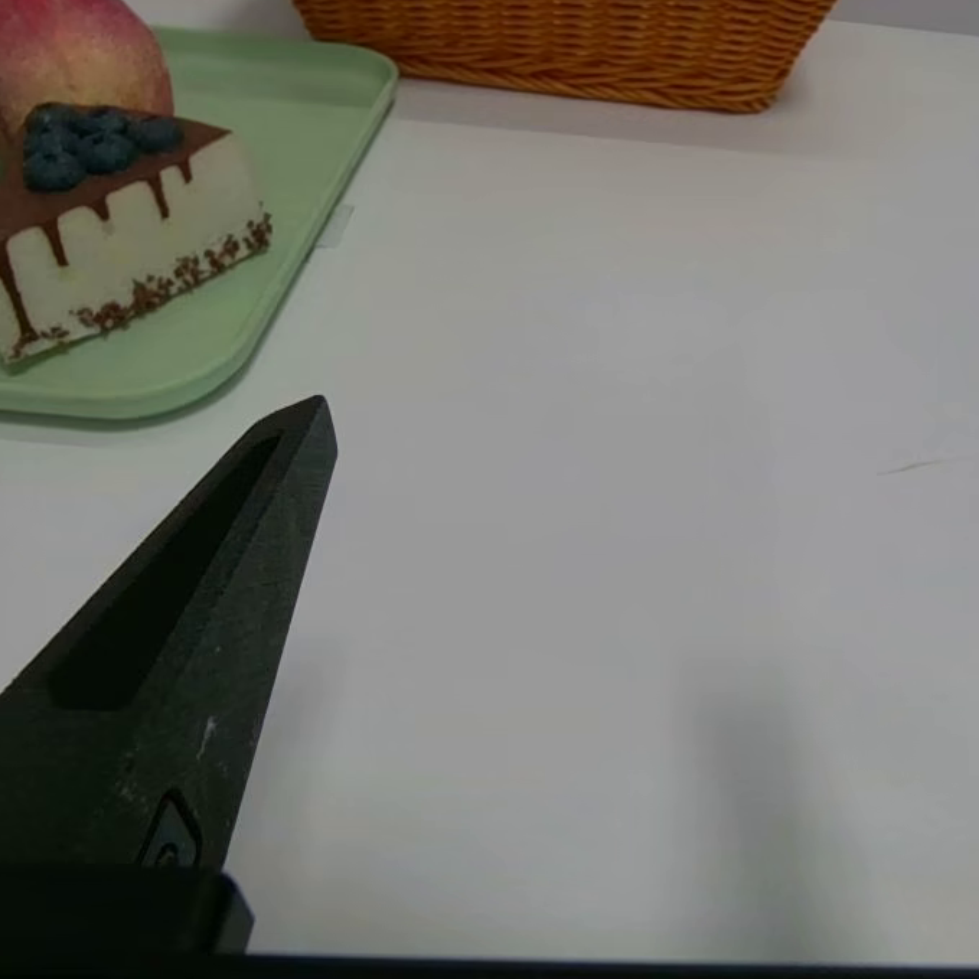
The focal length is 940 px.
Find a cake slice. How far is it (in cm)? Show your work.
Location: (129, 216)
Edges: (57, 104), (141, 313)
Size in the image = √((141 - 57)² + (313 - 104)²) = 225 px
Real size ≈ 6.4 cm
Depth = focal length · real size / size in the image = 940 · 6.4 / 225 = 26.7 cm
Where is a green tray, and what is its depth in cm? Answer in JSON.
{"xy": [302, 94], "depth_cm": 40.8}
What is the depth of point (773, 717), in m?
0.21
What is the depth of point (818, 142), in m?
0.43
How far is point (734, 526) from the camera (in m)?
0.25
